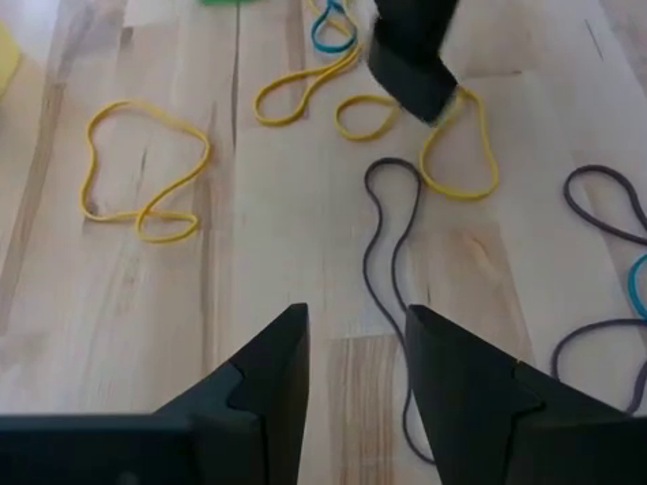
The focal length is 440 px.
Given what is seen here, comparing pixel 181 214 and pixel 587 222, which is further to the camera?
pixel 181 214

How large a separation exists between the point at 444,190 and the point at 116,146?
19.4 centimetres

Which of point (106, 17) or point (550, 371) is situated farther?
point (106, 17)

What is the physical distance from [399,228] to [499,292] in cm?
5.4

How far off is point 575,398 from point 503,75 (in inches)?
9.00

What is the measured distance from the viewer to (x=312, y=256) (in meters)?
0.22

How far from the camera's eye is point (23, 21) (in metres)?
0.34

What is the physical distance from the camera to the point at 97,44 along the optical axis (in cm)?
31.1

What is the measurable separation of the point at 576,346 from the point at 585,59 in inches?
6.45

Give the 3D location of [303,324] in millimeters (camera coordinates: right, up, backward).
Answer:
(-4, -17, -92)

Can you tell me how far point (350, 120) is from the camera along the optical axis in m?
0.25

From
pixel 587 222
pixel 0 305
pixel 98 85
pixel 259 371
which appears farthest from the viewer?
pixel 98 85

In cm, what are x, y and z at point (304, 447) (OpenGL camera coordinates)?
(-0.8, -8.4, -17.9)

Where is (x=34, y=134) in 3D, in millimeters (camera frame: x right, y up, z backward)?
(-186, 70, -280)

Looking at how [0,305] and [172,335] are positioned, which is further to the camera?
[0,305]

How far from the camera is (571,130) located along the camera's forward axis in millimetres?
227

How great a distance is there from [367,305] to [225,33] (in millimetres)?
213

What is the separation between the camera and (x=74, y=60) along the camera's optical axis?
1.004ft

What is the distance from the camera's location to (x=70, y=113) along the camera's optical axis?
11.16 inches

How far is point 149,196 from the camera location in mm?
245

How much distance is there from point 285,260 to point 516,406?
164 mm

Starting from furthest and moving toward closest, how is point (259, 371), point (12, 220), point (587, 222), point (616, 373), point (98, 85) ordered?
point (98, 85)
point (12, 220)
point (587, 222)
point (616, 373)
point (259, 371)

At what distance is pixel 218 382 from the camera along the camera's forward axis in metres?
0.07
